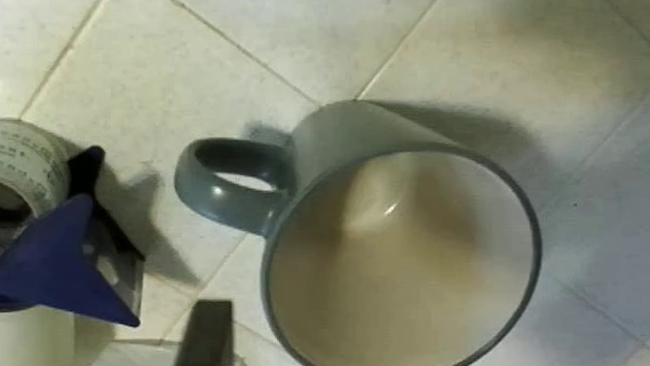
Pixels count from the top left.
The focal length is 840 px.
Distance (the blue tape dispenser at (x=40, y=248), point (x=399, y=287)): 14.4 centimeters
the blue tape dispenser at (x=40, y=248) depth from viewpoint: 30.8 centimeters
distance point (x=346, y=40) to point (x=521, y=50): 7.7 centimeters
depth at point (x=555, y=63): 37.6 centimeters
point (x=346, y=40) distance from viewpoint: 35.4 centimeters
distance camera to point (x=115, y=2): 33.1 centimeters
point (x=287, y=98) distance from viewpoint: 35.9 centimeters
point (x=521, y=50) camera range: 37.0 centimeters
